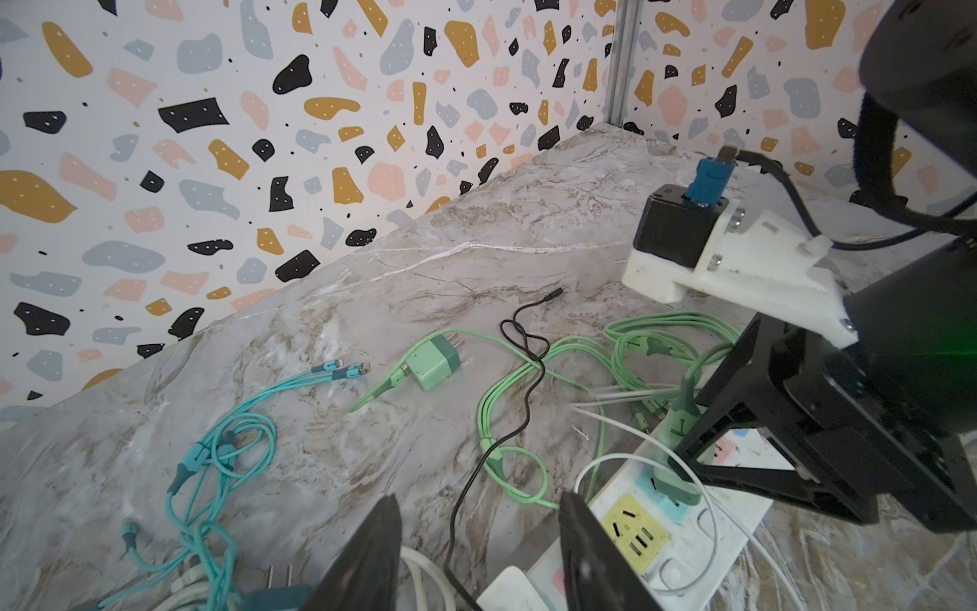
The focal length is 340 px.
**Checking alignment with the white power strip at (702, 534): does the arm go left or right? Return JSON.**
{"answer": "right"}

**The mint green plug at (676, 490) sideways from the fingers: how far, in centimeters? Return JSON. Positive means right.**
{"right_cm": 12}

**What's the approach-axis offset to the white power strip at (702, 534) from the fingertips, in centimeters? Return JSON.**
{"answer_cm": 7}

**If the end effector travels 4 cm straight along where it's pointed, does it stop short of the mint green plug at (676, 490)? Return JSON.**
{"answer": true}

